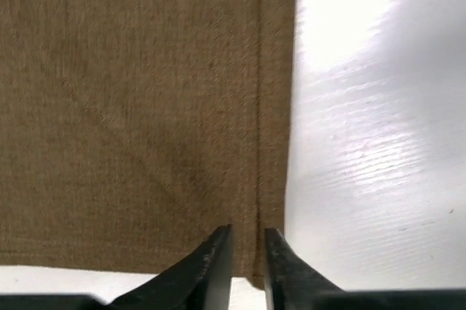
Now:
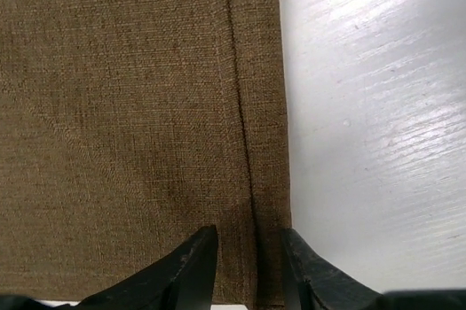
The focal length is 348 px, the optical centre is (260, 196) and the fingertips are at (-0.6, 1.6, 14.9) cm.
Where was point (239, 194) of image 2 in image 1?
[248, 184]
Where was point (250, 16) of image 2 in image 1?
[274, 53]
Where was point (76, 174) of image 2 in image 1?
[109, 157]
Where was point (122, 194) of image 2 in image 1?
[150, 177]
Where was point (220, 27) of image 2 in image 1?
[250, 57]
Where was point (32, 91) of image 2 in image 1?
[88, 86]
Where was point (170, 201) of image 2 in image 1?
[191, 185]
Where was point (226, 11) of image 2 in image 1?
[256, 46]
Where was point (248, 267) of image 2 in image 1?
[249, 242]
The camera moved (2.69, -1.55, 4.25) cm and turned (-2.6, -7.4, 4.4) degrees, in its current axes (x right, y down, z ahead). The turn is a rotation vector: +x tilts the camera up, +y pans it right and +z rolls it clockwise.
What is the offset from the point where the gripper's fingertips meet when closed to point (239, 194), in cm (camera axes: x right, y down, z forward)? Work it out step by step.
In image 1: (248, 184)
Lens distortion: small
With the camera's turn undone = (248, 184) rotated by (2.6, 7.4, -4.4) degrees = (292, 167)
Shift in x = 292 − 239 = 53 px
Pixels from centre = 292 − 260 = 32 px
Depth = (focal length × move right − pixels from centre × move ahead) / shift = (348 × 2.69 − 32 × 4.25) / 53 = (936.12 − 136) / 53 = 800.12 / 53 = 15.1 cm
Right of the camera = (x − centre x) × depth / focal length = (239 − 260) × 15.1 / 348 = -0.9 cm
Down from the camera = (y − centre y) × depth / focal length = (194 − 196) × 15.1 / 348 = -0.1 cm
From the fingertips = (right, down, depth) − fingertips = (-0.9, -0.1, 15.1) − (-0.6, 1.6, 14.9) = (-0.3, -1.7, 0.2) cm
Would the fingertips close on that exact spot? maybe
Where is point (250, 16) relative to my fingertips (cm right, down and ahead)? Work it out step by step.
In image 1: (274, 53)
Lens distortion: small
With the camera's turn undone = (274, 53) rotated by (2.6, 7.4, -4.4) degrees = (308, 30)
Shift in x = 308 − 250 = 58 px
Pixels from centre = 308 − 260 = 48 px
Depth = (focal length × move right − pixels from centre × move ahead) / shift = (348 × 2.69 − 48 × 4.25) / 58 = (936.12 − 204) / 58 = 732.12 / 58 = 12.6 cm
Right of the camera = (x − centre x) × depth / focal length = (250 − 260) × 12.6 / 348 = -0.4 cm
Down from the camera = (y − centre y) × depth / focal length = (16 − 196) × 12.6 / 348 = -6.5 cm
From the fingertips = (right, down, depth) − fingertips = (-0.4, -6.5, 12.6) − (-0.6, 1.6, 14.9) = (0.2, -8.1, -2.3) cm
Would the fingertips close on that exact spot? no
